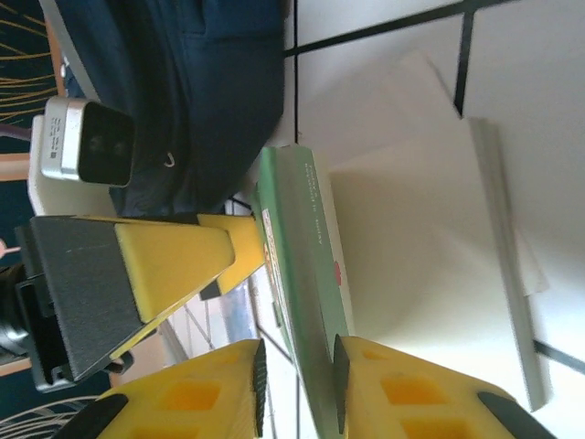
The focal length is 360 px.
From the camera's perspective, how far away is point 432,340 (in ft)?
0.473

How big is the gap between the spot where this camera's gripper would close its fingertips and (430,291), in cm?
7.1

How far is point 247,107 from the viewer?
7.82 inches

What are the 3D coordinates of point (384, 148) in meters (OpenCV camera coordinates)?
(0.038, -0.031, 0.149)

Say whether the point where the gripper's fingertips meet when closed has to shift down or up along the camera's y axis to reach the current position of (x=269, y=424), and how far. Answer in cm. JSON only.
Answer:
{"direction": "down", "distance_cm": 13.8}

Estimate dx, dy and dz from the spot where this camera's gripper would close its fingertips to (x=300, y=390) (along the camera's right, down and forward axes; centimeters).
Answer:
(0.4, 8.3, 16.0)

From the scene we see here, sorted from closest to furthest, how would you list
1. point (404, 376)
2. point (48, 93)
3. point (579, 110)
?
point (404, 376), point (579, 110), point (48, 93)

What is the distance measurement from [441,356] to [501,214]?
0.205ft

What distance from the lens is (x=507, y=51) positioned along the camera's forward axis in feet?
0.338

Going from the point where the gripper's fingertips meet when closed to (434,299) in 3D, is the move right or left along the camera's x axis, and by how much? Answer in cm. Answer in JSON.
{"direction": "right", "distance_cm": 5.3}

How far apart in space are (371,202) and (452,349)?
0.067m

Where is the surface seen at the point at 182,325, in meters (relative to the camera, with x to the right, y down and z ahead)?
(-0.172, 0.160, 0.565)

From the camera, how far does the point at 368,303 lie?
0.174m

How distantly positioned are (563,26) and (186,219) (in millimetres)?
198

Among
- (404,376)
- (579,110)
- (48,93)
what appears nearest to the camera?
(404,376)

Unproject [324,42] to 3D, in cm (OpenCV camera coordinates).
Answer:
(1.5, -8.5, 17.0)

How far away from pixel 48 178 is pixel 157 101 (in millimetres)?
75

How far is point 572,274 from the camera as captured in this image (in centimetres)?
9.8

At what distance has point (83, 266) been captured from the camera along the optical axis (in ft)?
0.400

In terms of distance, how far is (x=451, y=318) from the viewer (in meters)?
0.135

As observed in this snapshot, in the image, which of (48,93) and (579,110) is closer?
(579,110)

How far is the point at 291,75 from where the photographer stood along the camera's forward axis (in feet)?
0.649

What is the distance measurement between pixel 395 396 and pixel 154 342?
0.793m

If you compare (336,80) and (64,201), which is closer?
(336,80)

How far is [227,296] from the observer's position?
0.343 metres

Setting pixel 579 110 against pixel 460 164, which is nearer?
pixel 579 110
